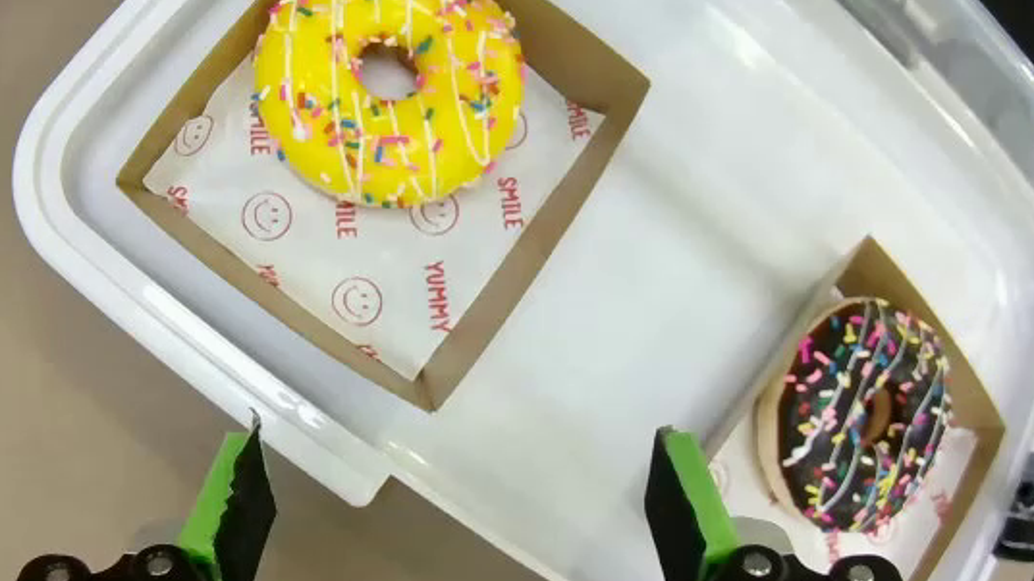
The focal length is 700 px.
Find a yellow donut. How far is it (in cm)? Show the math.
Pixel: (373, 151)
Edge pixels: (255, 79), (521, 79)
Span in pixels = 521 − 255 = 266 px
Actual span ≈ 9.0 cm
Depth = focal length × actual span ÷ span in pixels = 700 × 9.0 ÷ 266 = 23.7 cm
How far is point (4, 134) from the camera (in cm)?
24.1
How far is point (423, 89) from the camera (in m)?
0.228
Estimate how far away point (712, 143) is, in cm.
27.3
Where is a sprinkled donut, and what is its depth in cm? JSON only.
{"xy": [853, 423], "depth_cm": 22.2}
